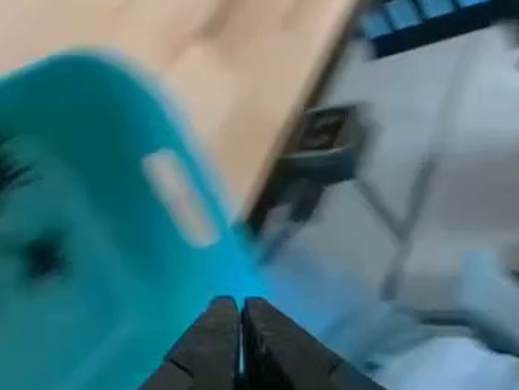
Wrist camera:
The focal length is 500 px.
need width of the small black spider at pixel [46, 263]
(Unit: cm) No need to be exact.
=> 2
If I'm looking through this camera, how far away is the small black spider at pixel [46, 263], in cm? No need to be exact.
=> 23
